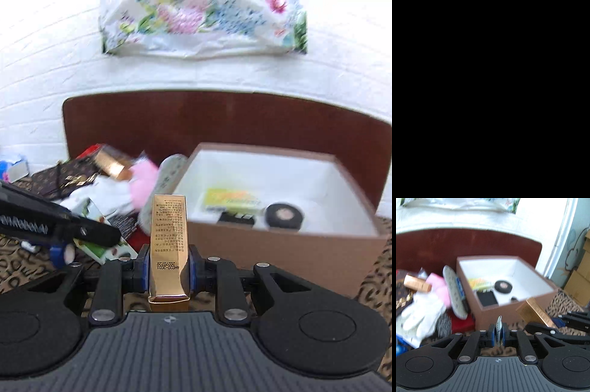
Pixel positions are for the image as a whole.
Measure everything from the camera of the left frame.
**How much jaw opening does the gold box at (168, 238) require? Use a full sentence.**
To grasp the gold box at (168, 238), the gripper must open about 0.021 m.

